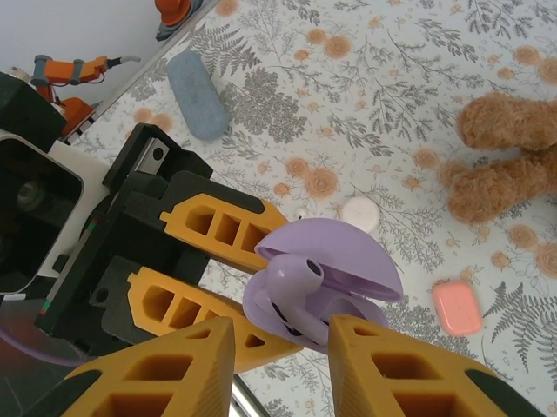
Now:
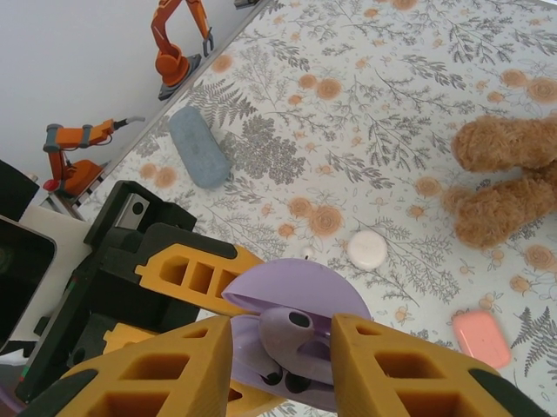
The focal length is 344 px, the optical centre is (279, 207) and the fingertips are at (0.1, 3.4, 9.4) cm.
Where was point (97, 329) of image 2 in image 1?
[121, 271]
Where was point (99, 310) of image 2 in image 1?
[119, 253]
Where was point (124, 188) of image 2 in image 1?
[145, 131]
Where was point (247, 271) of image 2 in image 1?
[281, 227]
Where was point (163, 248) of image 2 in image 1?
[189, 196]
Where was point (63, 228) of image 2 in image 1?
[84, 167]
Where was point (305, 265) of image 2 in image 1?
[340, 226]
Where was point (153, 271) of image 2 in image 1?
[178, 219]
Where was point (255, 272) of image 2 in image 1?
[290, 228]
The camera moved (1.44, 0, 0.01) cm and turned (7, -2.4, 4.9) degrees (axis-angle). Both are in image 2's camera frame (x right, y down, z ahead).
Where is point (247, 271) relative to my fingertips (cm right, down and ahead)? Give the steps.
Match in image 1: (281, 227)
Lens distortion: small
Without the rotation = (281, 227) rotated by (-7, 2.4, -4.9) degrees = (299, 269)
Parallax in x = 299 - 247 = 52 px
Pixels from centre = 299 - 279 = 20 px
Depth = (focal length * move right - pixels from centre * move ahead) / parallax = (344 * 1.44 - 20 * 0.01) / 52 = (495.36 - 0.2) / 52 = 495.16 / 52 = 9.5 cm
Right of the camera = (x - centre x) * depth / focal length = (247 - 279) * 9.5 / 344 = -0.9 cm
Down from the camera = (y - centre y) * depth / focal length = (271 - 207) * 9.5 / 344 = 1.8 cm
Offset = (right, down, depth) - fingertips = (-0.9, 1.8, 9.5) - (0.1, 3.4, 9.4) = (-1.0, -1.6, 0.1) cm
Would the fingertips close on that exact spot? maybe
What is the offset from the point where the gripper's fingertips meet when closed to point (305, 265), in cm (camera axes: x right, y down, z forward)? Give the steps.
Match in image 1: (340, 226)
Lens distortion: small
Without the rotation = (340, 226) rotated by (-7, 2.4, -4.9) degrees = (359, 263)
Parallax in x = 359 - 305 = 54 px
Pixels from centre = 359 - 279 = 80 px
Depth = (focal length * move right - pixels from centre * move ahead) / parallax = (344 * 1.44 - 80 * 0.01) / 54 = (495.36 - 0.8) / 54 = 494.56 / 54 = 9.2 cm
Right of the camera = (x - centre x) * depth / focal length = (305 - 279) * 9.2 / 344 = 0.7 cm
Down from the camera = (y - centre y) * depth / focal length = (265 - 207) * 9.2 / 344 = 1.6 cm
Offset = (right, down, depth) - fingertips = (0.7, 1.6, 9.2) - (0.1, 3.4, 9.4) = (0.6, -1.8, -0.2) cm
Would the fingertips close on that exact spot? maybe
